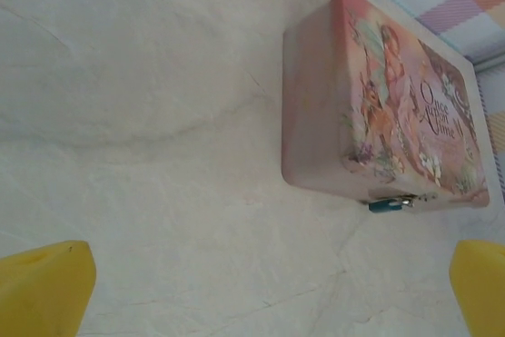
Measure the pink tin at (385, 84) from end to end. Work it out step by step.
Real span ≈ 18.6 cm
Edge pixels: (384, 200), (387, 18)
Apparent span = sqrt((387 - 384)^2 + (200 - 18)^2) = 182 px
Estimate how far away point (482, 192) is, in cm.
39.7
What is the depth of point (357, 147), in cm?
26.9
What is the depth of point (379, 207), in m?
0.372
